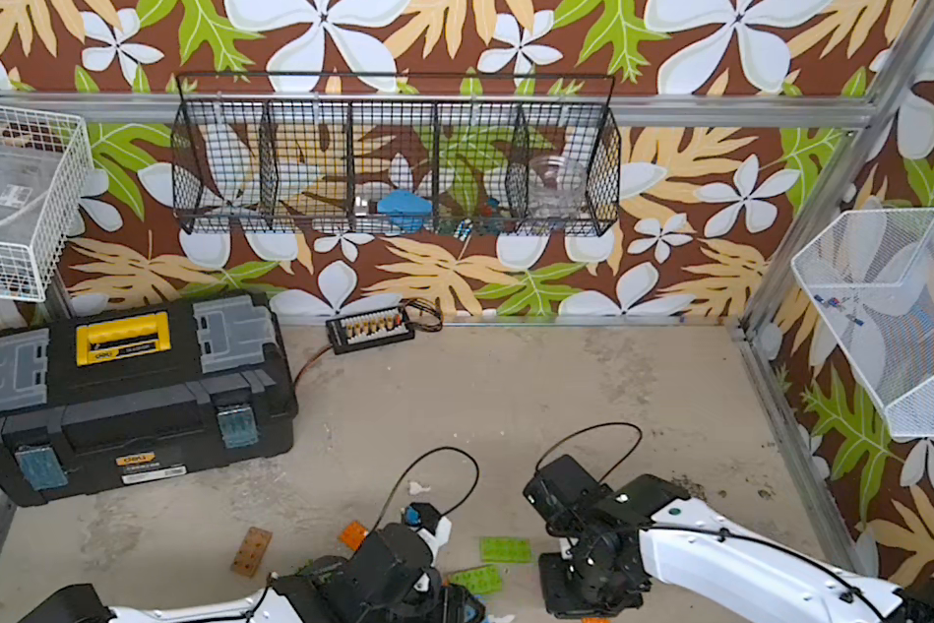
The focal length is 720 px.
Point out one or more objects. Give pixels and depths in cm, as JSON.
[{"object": "black toolbox yellow handle", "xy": [84, 403], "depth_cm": 90.4}, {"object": "coiled dark cable", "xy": [403, 304], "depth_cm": 123.8}, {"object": "black wire basket", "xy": [325, 153], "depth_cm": 100.8}, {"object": "aluminium frame post", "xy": [854, 163], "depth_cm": 100.3}, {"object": "black power strip", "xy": [391, 326], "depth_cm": 120.7}]
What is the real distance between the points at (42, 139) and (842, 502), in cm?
123.3
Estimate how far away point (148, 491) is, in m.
1.03
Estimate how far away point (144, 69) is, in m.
0.93
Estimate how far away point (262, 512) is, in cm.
100.7
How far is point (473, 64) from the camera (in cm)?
92.1
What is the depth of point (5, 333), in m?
0.98
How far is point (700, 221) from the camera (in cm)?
112.1
